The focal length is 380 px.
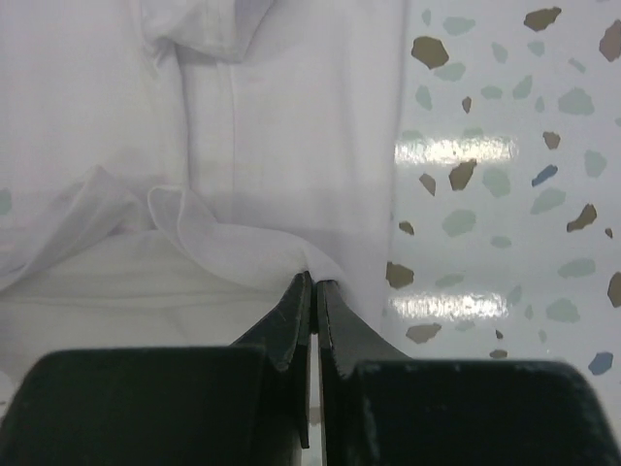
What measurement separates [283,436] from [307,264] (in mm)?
96

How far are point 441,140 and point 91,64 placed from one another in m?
0.209

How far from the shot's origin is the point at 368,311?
229 millimetres

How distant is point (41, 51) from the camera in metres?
0.223

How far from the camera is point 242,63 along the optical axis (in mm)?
217

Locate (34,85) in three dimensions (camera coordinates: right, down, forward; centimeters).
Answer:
(-17.0, -9.2, 22.6)

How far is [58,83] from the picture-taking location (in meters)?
0.225

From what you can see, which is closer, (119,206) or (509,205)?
(119,206)

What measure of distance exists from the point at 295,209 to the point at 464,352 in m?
0.134

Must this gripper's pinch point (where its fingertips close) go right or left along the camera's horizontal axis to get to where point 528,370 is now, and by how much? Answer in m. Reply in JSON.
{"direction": "right", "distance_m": 0.020}

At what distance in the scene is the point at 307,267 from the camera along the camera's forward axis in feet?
0.503

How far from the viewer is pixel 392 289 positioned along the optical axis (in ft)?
0.748

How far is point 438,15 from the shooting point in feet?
0.683

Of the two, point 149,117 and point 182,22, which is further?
point 149,117

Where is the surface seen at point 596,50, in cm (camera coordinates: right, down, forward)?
(15.2, -10.2, 20.6)

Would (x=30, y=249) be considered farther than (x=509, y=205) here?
No

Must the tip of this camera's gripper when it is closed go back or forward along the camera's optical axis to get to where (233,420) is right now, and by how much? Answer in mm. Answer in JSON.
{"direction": "back", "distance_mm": 117}

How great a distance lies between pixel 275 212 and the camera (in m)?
0.227

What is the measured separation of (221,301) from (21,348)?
122mm

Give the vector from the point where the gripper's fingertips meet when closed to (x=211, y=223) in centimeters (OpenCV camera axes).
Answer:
(-4.8, -2.5, 2.8)

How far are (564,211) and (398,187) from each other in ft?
0.314

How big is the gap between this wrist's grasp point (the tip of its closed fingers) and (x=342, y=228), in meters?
0.081

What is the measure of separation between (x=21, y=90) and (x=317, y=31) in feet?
0.593

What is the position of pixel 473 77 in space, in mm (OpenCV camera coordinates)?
(86, -90, 211)

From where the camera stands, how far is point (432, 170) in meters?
0.218
